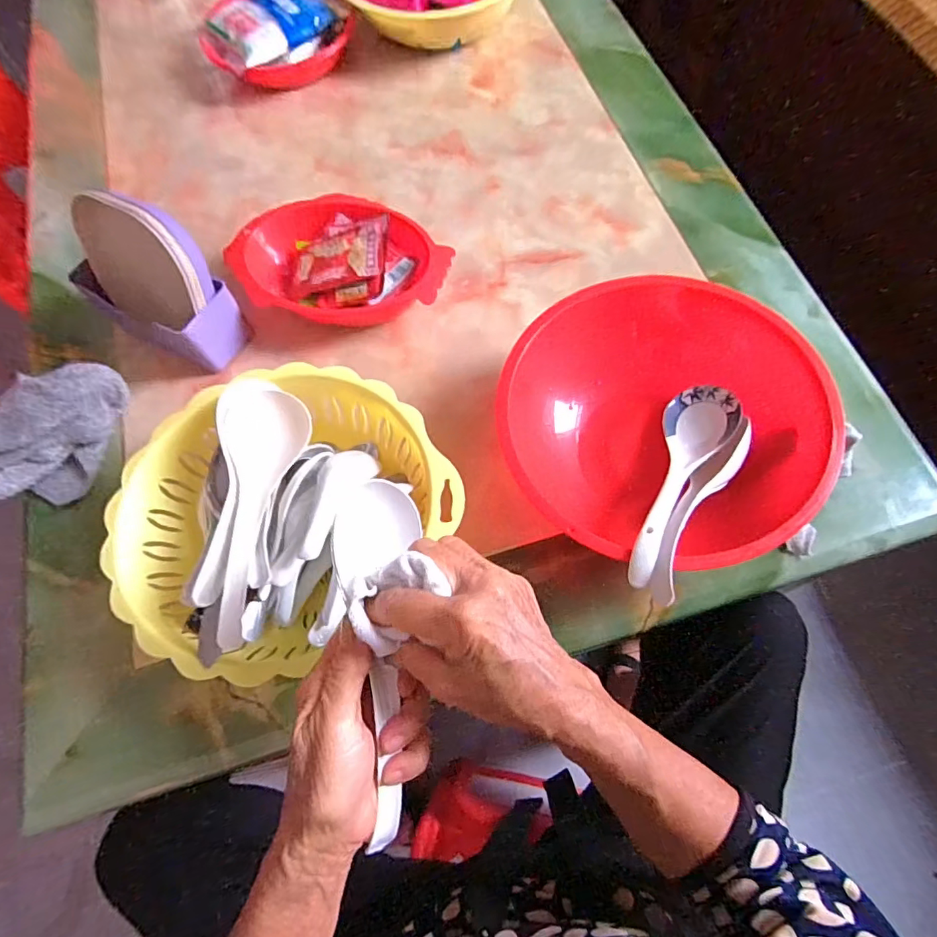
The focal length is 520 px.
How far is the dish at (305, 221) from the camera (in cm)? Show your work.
Edges: (239, 231), (438, 290)
Real span: about 21.0 cm
Span in pixels = sqrt((438 - 239)^2 + (290 - 231)^2) = 208 px
Distance = focal length * real span / span in pixels = 520 * 21.0 / 208 = 52.5 cm
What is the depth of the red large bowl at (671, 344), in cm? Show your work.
Edges: (495, 418), (845, 418)
Real span: about 28.5 cm
Span in pixels = 845 - 495 = 350 px
Distance = focal length * real span / span in pixels = 520 * 28.5 / 350 = 42.3 cm
